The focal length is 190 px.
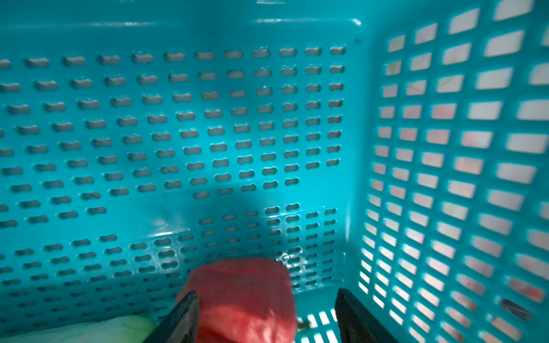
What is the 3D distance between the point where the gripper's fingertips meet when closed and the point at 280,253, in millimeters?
60

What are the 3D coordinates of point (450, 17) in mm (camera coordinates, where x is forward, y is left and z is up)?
(82, -78, 67)

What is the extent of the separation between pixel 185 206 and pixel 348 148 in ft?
0.38

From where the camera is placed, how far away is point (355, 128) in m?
0.13

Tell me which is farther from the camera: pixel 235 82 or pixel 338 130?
pixel 338 130

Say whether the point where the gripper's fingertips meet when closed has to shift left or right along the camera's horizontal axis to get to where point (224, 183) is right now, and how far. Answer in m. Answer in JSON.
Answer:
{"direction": "left", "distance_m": 0.027}

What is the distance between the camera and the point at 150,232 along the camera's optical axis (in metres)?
0.13

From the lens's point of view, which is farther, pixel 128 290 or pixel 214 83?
pixel 128 290

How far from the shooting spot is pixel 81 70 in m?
0.09

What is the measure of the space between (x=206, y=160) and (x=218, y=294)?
0.07 m

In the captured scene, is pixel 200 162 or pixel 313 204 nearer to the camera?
pixel 200 162

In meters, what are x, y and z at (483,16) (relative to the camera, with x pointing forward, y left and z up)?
(0.074, -0.083, 0.061)

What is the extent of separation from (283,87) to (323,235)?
107 millimetres

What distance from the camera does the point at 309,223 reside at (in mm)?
151

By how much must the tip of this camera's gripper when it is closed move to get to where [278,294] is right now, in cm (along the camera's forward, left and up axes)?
(2.1, -0.8, -0.9)

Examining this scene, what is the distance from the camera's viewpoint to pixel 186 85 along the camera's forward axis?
0.339ft

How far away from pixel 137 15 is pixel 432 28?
13.6 cm

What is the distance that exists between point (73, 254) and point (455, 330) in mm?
228

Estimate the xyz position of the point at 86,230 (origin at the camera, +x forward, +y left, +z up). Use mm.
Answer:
(118, 112, -25)

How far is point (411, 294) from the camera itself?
4.83 inches

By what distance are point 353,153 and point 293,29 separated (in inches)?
3.20

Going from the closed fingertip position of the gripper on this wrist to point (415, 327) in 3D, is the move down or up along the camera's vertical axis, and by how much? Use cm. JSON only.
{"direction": "down", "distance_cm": 3.3}

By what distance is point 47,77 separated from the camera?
91 millimetres

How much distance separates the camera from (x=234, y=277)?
0.394 feet

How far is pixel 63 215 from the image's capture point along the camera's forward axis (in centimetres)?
11.3
